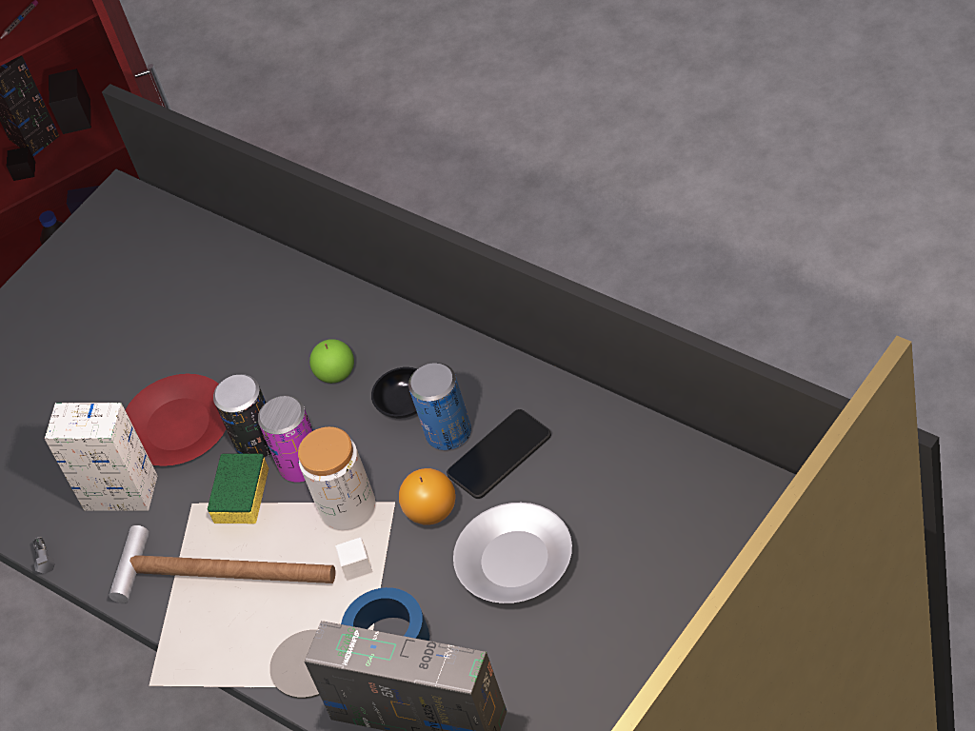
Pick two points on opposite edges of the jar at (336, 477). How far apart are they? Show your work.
Real size ≈ 7.9 cm
Endpoints: (308, 489), (363, 467)
Size in pixels = √((363 - 308)² + (489 - 467)²) = 59 px
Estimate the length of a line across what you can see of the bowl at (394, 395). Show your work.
Real size ≈ 7.3 cm
Endpoints: (394, 369), (394, 418)
Size in pixels = 418 - 369 = 49 px
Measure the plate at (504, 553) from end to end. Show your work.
Real size ≈ 15.7 cm
Endpoints: (454, 553), (570, 553)
Size in pixels = 570 - 454 = 116 px
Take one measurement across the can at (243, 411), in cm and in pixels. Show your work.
Real size ≈ 12.0 cm
Endpoints: (229, 377), (261, 453)
Size in pixels = √((261 - 229)² + (453 - 377)²) = 82 px
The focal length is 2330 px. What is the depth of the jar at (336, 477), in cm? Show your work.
Distance = focal length × real size / size in pixels = 2330 × 7.9 / 59 = 312.0 cm
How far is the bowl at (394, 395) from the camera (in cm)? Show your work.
Distance = focal length × real size / size in pixels = 2330 × 7.3 / 49 = 347.1 cm
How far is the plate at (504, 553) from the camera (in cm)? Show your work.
Distance = focal length × real size / size in pixels = 2330 × 15.7 / 116 = 315.4 cm
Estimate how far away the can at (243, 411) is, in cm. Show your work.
Distance = focal length × real size / size in pixels = 2330 × 12.0 / 82 = 341.0 cm
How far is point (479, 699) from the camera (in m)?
2.859
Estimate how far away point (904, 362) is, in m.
2.748
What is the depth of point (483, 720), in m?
2.885
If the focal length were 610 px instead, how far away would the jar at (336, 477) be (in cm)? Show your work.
Distance = focal length × real size / size in pixels = 610 × 7.9 / 59 = 81.7 cm
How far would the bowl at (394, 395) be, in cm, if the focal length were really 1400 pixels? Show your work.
Distance = focal length × real size / size in pixels = 1400 × 7.3 / 49 = 208.6 cm
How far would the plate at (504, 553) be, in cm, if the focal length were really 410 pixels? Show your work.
Distance = focal length × real size / size in pixels = 410 × 15.7 / 116 = 55.5 cm
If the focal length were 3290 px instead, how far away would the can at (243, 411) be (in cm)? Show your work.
Distance = focal length × real size / size in pixels = 3290 × 12.0 / 82 = 481.5 cm
